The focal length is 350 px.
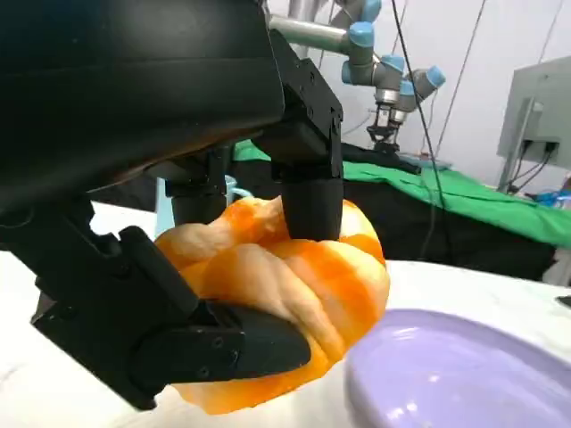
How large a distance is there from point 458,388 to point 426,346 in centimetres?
4.2

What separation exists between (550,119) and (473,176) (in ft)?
2.954

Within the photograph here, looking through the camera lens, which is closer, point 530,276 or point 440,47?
point 530,276

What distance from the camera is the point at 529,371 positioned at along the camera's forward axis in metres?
0.282

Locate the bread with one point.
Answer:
(294, 285)

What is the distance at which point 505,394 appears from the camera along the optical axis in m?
0.257

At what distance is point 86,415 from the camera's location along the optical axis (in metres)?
0.174

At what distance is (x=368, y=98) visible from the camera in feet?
6.321

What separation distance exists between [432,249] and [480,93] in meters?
1.571

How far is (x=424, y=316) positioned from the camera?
311mm

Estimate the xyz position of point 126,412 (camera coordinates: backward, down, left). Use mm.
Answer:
(-180, 103, 85)

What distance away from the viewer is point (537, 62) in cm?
184.7

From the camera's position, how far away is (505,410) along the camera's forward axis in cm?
24.1

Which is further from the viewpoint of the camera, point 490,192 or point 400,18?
point 400,18

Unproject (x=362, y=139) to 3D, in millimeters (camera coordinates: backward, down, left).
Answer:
(-1976, -428, -407)

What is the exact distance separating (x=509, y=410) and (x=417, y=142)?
6.232 ft

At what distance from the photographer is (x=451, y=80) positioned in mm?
1909

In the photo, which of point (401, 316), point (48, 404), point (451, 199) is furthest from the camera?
point (451, 199)
